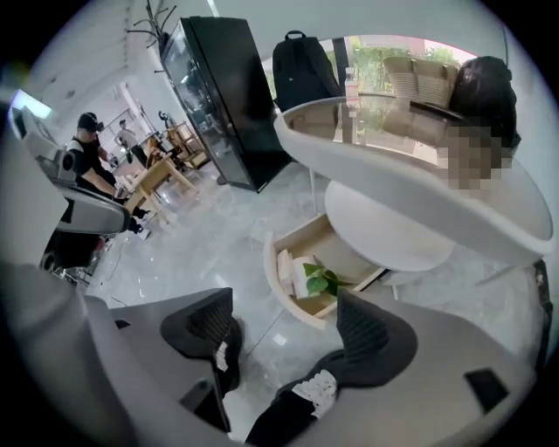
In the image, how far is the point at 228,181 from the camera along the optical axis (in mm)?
1073

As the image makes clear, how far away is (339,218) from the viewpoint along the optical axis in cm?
37.5

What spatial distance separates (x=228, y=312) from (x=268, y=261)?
289 mm

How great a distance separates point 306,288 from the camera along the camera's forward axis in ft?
1.09

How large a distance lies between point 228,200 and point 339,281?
0.94 m

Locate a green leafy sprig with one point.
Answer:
(323, 280)

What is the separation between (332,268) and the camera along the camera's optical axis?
1.297ft

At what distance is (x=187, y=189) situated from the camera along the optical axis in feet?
4.86

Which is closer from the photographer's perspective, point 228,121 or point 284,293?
point 284,293

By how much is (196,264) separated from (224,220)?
13.11 inches

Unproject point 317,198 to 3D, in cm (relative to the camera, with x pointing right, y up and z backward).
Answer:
(20.8, 15.6, -74.4)

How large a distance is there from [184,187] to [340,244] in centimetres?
202.8

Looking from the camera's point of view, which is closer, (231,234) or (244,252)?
(244,252)

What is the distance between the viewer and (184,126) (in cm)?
149.8

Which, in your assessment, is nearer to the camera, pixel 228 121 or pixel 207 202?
pixel 228 121

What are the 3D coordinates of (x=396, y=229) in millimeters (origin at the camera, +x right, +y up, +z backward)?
(322, -10, -306)

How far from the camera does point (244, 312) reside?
471 millimetres

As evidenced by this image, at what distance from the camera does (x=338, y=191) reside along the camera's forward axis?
439 millimetres
